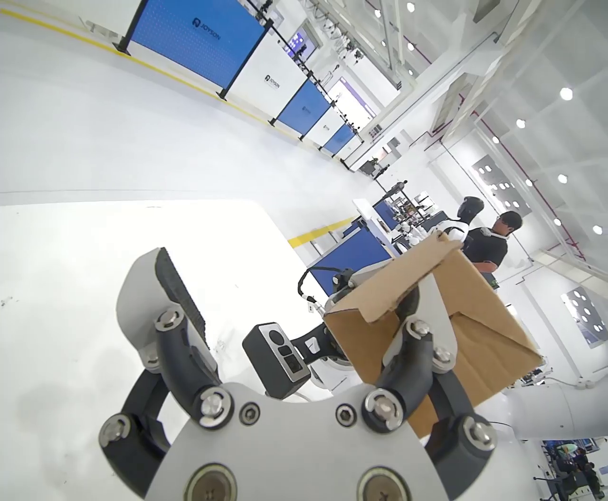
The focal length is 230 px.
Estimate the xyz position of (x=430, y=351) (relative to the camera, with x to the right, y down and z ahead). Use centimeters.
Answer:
(4.6, 3.3, 7.7)

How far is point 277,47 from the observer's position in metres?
2.91

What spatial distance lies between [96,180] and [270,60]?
10.057 ft

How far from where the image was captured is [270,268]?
1.940ft

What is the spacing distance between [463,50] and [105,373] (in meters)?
6.52

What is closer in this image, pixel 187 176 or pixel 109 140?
pixel 109 140

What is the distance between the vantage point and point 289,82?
352.6cm

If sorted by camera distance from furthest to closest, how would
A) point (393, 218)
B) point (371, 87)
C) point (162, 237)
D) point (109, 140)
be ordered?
point (371, 87)
point (393, 218)
point (109, 140)
point (162, 237)

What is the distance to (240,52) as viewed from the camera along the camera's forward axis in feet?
8.95

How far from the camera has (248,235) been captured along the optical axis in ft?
1.98

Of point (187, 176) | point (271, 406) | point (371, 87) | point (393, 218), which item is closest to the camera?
point (271, 406)

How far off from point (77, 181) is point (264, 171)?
1998 millimetres

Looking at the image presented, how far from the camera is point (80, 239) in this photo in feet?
1.01

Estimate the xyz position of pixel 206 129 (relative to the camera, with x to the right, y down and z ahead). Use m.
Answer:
(-0.944, -1.345, 2.351)

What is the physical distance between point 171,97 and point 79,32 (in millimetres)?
890

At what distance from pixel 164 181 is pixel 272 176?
62.81 inches

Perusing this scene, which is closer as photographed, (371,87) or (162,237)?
(162,237)

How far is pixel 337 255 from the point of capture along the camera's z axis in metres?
1.23

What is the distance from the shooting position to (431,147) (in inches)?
234.93

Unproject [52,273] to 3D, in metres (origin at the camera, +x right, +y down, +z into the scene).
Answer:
(-0.303, 0.021, 0.263)

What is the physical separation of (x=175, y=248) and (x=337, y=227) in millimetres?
3344

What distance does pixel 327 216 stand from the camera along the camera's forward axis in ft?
11.55

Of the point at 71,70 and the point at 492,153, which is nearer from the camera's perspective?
the point at 71,70
